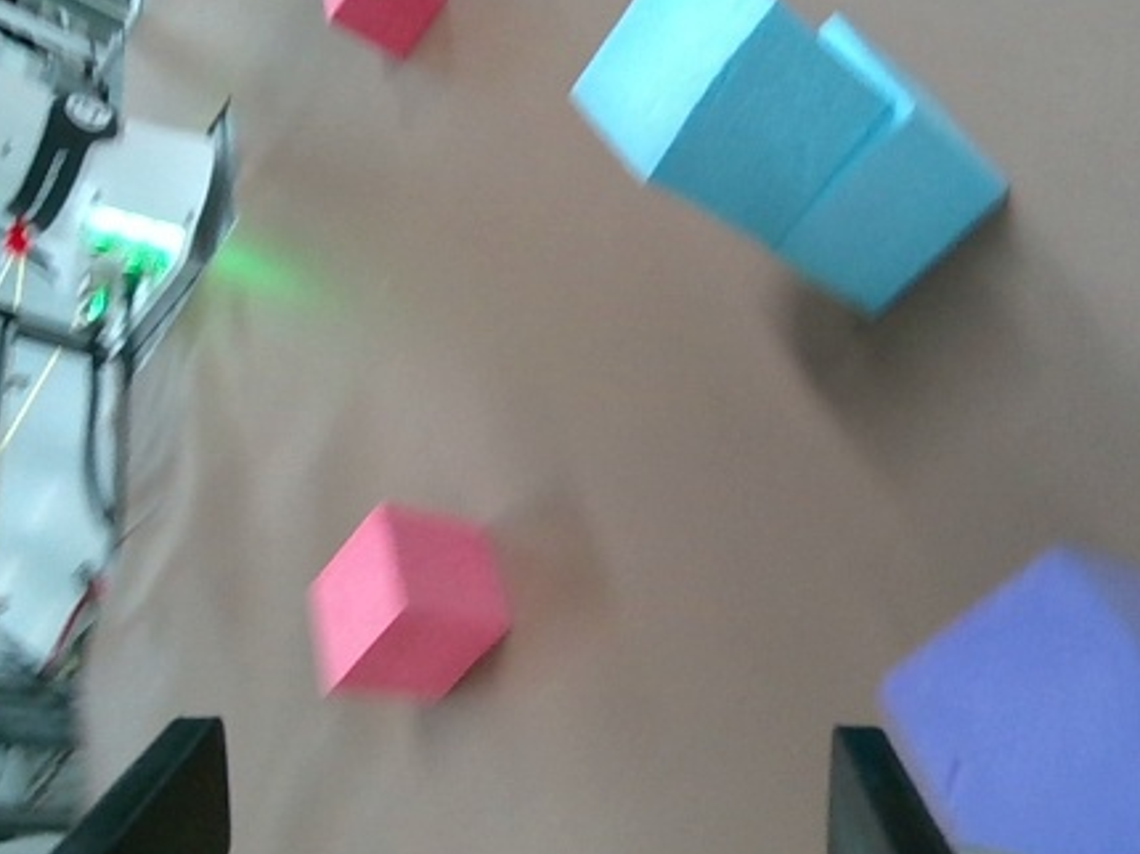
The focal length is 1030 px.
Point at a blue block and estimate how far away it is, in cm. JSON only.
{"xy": [714, 91], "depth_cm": 28.9}
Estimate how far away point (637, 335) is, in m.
0.464
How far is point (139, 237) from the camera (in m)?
0.926
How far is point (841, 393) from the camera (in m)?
0.372
